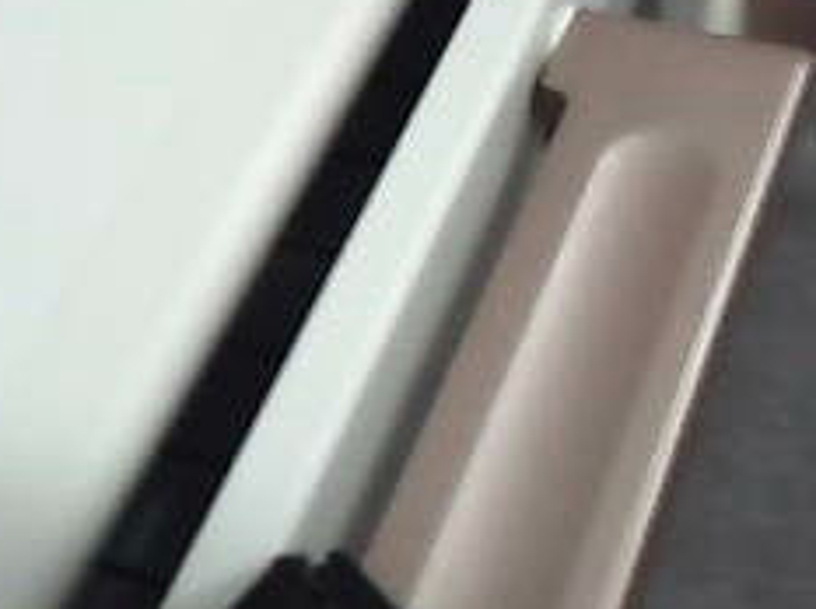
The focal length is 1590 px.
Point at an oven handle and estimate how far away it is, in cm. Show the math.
Pixel: (600, 397)
Edges: (464, 333), (689, 411)
Apparent size = √((689 − 464)² + (411 − 333)²) = 238 px
Real size ≈ 2.2 cm
Depth = focal length × real size / apparent size = 1590 × 2.2 / 238 = 14.7 cm
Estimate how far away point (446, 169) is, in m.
0.15
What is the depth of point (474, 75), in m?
0.16
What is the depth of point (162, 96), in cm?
16.5
